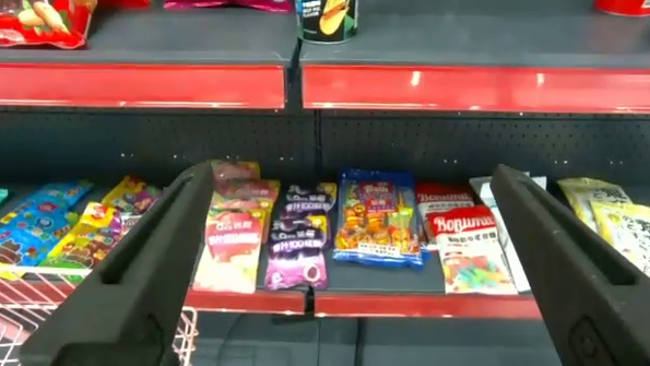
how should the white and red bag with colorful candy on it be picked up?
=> pinch it gently by the sides or top edge so the soft packaging doesn't tear or get crushed.
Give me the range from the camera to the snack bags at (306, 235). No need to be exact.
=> The camera is 68cm from the snack bags at (306, 235).
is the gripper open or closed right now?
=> it's open
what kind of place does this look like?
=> store shelves with snacks
